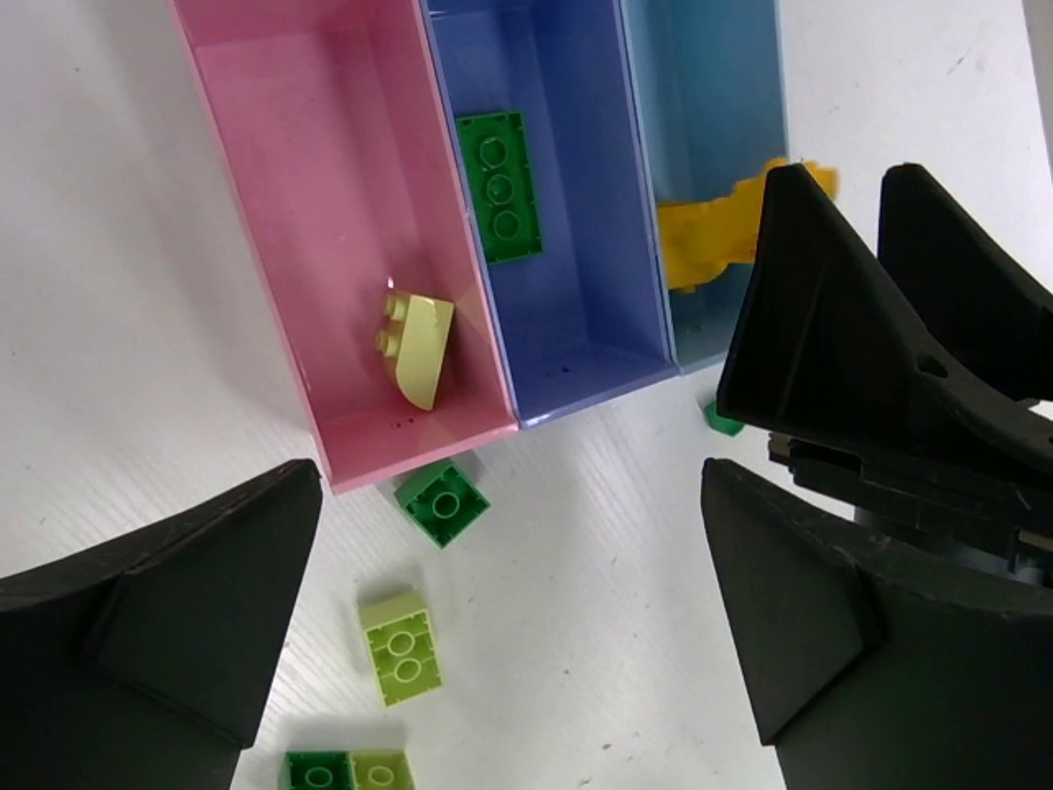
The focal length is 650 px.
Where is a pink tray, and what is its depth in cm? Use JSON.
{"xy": [313, 247], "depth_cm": 27.3}
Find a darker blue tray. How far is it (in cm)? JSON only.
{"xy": [568, 313], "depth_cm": 32.7}
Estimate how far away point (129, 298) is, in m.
0.254
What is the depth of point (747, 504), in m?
0.119
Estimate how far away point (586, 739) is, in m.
0.403
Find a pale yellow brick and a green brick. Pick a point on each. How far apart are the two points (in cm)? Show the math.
Pale yellow brick: pixel (420, 346), depth ~ 26.9 cm
Green brick: pixel (499, 162), depth ~ 28.6 cm
Offset across the image ~ 9.0 cm
Depth offset = 28.6 - 26.9 = 1.7 cm
Distance = sqrt(offset across the image**2 + depth offset**2) = sqrt(9.0**2 + 1.7**2) = 9.2 cm
